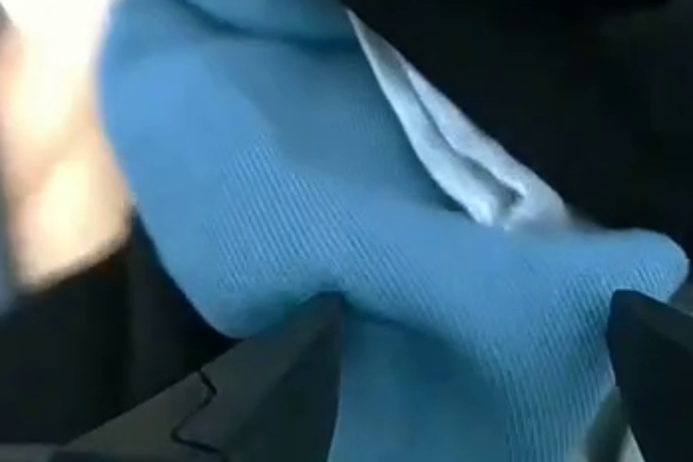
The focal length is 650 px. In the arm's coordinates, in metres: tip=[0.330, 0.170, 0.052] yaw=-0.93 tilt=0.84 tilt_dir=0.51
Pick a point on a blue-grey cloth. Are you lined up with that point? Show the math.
Blue-grey cloth: at (429, 261)
Where the gripper would land if lowered straight down: (472, 317)
Gap right in the picture ≈ -0.007 m
Gap up in the picture ≈ 0.009 m
Picture right, in the arm's axes = (cos(yaw), sin(yaw)) = (cos(-0.93), sin(-0.93)) = (0.598, -0.802)
Picture up, in the arm's axes = (-sin(yaw), cos(yaw)) = (0.802, 0.598)
Move = gap right · picture right + gap up · picture up = -0.007 · (0.598, -0.802) + 0.009 · (0.802, 0.598) = (0.003, 0.011) m
Target = tip + move = (0.330, 0.170) + (0.003, 0.011) = (0.333, 0.181) m
Length of the move = √(0.003² + 0.011²) = 0.011 m
Lined up (within 0.02 m)? 0.011 < 0.02, so yes
